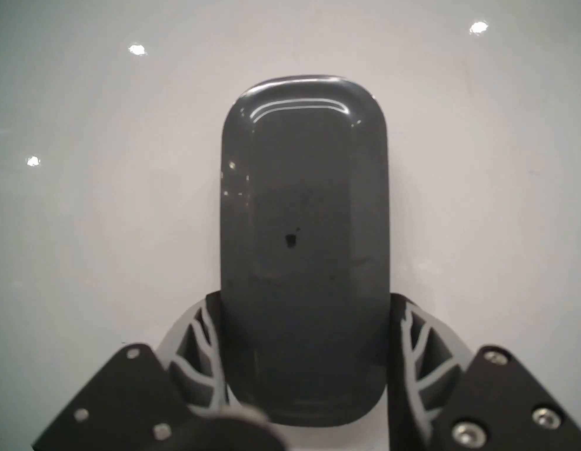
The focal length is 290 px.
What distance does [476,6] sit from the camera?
104 mm

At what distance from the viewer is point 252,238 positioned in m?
0.10

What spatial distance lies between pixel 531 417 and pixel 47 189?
0.20 metres

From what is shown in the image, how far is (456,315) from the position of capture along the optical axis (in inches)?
4.23

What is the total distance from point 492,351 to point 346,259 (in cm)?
5.1

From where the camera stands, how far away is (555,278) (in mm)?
101

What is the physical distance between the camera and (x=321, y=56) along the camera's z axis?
113 millimetres

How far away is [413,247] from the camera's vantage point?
0.360 ft

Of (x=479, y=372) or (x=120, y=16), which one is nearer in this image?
(x=479, y=372)

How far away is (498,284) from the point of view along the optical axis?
0.10 meters

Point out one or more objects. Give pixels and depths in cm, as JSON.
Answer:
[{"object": "dark grey eraser", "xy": [303, 248], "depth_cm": 9.5}]

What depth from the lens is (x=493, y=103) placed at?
104 millimetres

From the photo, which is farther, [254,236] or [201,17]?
[201,17]

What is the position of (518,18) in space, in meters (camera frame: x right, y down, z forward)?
(0.103, -0.096, 0.101)

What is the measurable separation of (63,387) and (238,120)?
0.534 ft

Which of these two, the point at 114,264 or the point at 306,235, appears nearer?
the point at 306,235

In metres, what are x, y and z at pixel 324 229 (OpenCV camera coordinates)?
(0.011, 0.001, 0.093)

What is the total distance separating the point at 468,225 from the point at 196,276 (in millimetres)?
114
